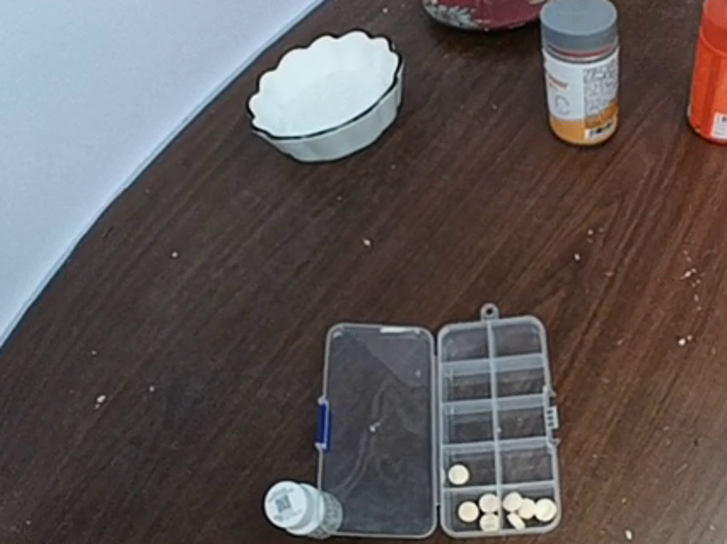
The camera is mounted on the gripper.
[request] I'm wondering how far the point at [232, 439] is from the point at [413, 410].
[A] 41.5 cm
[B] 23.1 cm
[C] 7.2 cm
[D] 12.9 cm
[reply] [D]
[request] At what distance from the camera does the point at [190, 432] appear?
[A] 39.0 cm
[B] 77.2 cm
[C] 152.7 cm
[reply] [A]
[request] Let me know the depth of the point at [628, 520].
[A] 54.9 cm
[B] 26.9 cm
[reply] [B]
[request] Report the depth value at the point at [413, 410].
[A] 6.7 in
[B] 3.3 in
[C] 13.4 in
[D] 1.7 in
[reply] [C]
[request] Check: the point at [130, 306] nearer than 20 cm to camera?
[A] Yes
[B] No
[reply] [B]
